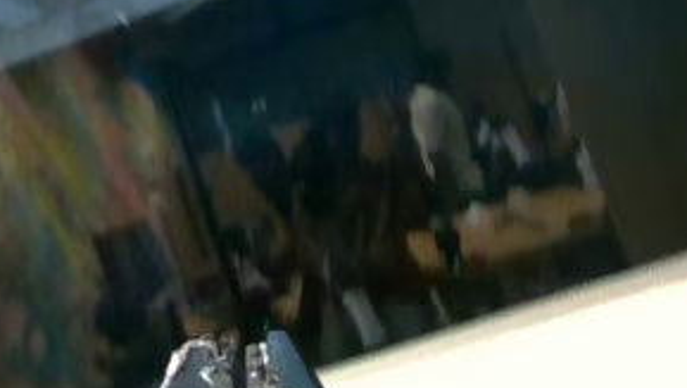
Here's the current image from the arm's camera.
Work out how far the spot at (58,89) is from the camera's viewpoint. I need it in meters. Roughly 2.17 meters from the viewpoint.
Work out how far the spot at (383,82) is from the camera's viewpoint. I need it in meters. Roughly 2.25 meters from the viewpoint.
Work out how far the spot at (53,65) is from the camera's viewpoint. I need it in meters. Roughly 2.16 meters from the viewpoint.
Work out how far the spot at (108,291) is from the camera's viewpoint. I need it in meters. Roughly 2.25 meters from the viewpoint.
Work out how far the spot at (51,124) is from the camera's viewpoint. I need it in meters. Roughly 2.18 meters from the viewpoint.
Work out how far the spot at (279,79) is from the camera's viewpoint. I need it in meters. Roughly 2.24 meters from the viewpoint.
